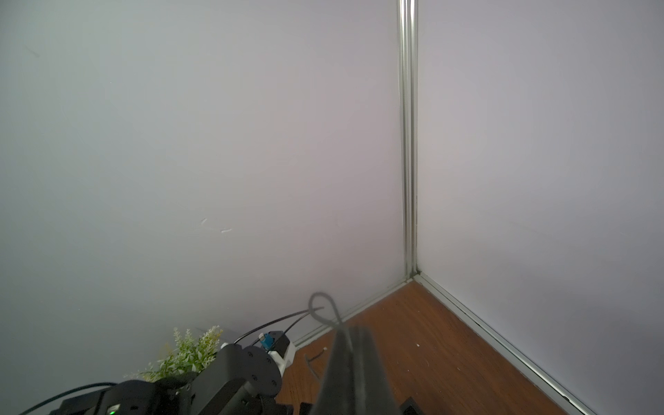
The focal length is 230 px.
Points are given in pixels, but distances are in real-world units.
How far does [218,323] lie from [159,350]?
11.2 centimetres

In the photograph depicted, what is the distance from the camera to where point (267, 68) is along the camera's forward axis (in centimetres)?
40.2

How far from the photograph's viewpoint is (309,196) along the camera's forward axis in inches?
20.20

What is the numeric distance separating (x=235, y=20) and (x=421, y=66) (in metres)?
0.368

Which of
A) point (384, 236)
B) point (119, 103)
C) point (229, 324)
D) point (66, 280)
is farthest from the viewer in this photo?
point (384, 236)

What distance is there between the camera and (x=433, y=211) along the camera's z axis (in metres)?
0.612

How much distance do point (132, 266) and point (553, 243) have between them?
0.723 meters

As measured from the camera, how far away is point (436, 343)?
57.6 cm

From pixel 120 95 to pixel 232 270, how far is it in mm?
328

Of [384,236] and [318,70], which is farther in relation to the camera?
[384,236]

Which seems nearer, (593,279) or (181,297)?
(593,279)

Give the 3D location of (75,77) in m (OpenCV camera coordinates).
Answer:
(-0.358, -0.163, 0.312)

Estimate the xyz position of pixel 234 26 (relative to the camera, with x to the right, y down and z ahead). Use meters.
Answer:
(-0.170, -0.269, 0.366)

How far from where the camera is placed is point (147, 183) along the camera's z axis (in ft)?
1.247

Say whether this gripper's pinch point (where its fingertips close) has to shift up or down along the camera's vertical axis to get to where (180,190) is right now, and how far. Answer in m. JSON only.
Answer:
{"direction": "up", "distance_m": 0.080}

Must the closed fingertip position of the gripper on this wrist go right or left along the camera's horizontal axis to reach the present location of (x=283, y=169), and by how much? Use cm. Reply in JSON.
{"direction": "left", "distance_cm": 11.9}

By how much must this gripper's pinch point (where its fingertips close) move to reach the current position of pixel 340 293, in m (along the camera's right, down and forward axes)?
(-0.004, 0.169, 0.549)

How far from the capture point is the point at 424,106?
53.2 cm

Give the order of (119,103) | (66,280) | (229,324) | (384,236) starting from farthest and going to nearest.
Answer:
(384,236) > (229,324) > (66,280) > (119,103)

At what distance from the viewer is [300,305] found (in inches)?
23.34

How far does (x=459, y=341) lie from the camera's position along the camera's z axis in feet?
1.877

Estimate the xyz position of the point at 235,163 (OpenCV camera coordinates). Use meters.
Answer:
(-0.196, -0.079, 0.428)

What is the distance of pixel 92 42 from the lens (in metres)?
0.308

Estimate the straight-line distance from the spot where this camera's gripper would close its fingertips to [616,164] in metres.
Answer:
0.418

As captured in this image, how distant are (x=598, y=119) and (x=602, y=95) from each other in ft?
0.087

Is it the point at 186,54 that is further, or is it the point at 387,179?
the point at 387,179

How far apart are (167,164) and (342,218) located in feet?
1.176
